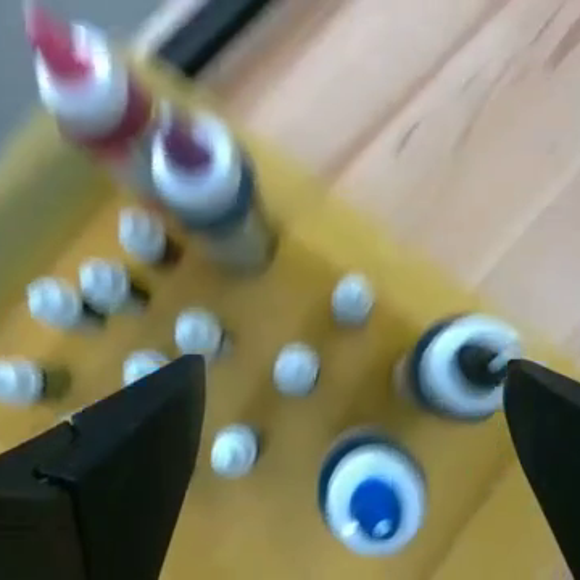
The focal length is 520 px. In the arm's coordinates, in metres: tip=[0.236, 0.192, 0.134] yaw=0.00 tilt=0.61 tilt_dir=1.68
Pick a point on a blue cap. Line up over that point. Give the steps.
Blue cap: at (372, 493)
Spot straight below the gripper: (364, 412)
Offset right in the picture ≈ 0.002 m
Offset up in the picture ≈ -0.026 m
Picture right, in the arm's axes = (cos(yaw), sin(yaw)) = (cos(0.00), sin(0.00)) = (1.000, 0.000)
Picture up, in the arm's axes = (-sin(yaw), cos(yaw)) = (0.000, 1.000)
Move = offset right × picture right + offset up × picture up = 0.002 × (1.000, 0.000) + (-0.026) × (0.000, 1.000) = (0.002, -0.026) m
New position = tip + move = (0.236, 0.192) + (0.002, -0.026) = (0.238, 0.166) m
Length of the move = √(0.002² + (-0.026)²) = 0.026 m
Lined up to begin with (within 0.02 m)? 0.026 ≥ 0.02, so no
